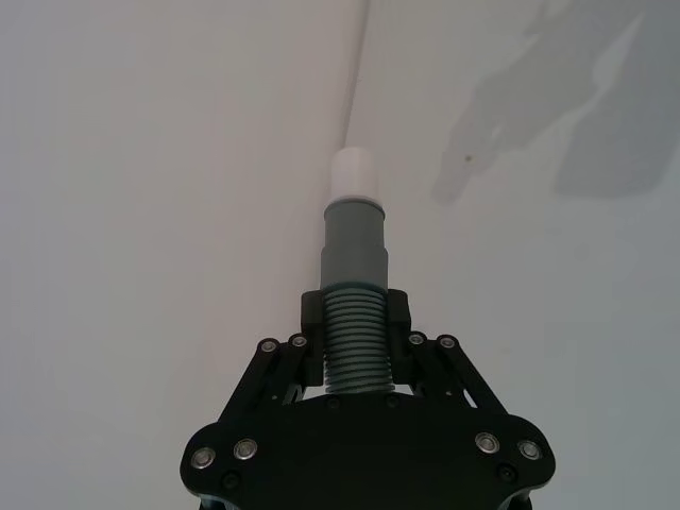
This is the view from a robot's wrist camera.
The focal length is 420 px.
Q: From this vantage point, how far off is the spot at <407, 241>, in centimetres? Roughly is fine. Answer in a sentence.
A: The range from the camera to the spot at <407, 241> is 36 centimetres.
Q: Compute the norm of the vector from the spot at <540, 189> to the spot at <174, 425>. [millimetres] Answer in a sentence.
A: The spot at <174, 425> lies at a distance from the spot at <540, 189> of about 348 millimetres.
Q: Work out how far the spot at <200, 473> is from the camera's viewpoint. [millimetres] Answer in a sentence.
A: Along the camera's viewing axis, the spot at <200, 473> is 93 millimetres out.
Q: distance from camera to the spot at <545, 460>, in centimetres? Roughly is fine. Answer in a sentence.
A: The camera is separated from the spot at <545, 460> by 9 centimetres.
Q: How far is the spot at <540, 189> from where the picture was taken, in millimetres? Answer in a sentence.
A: Along the camera's viewing axis, the spot at <540, 189> is 288 millimetres out.
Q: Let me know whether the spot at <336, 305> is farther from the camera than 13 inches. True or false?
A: false
